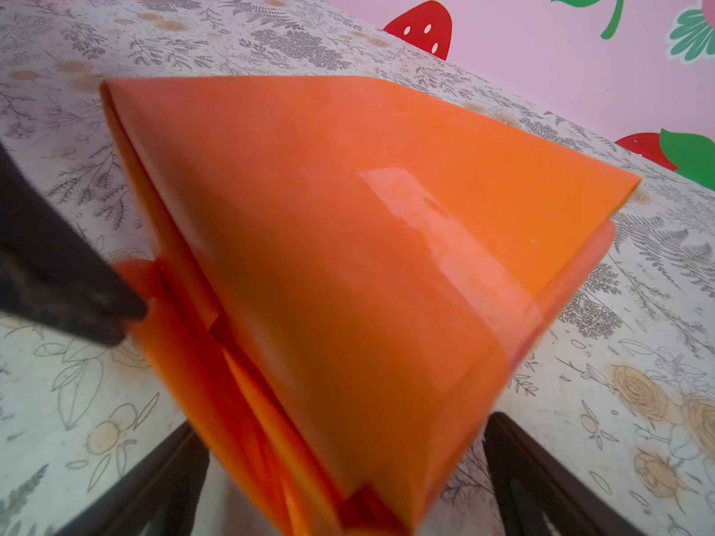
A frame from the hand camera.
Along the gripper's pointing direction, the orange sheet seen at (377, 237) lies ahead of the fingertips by 16 mm.
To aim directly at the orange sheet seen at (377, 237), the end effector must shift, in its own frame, up.
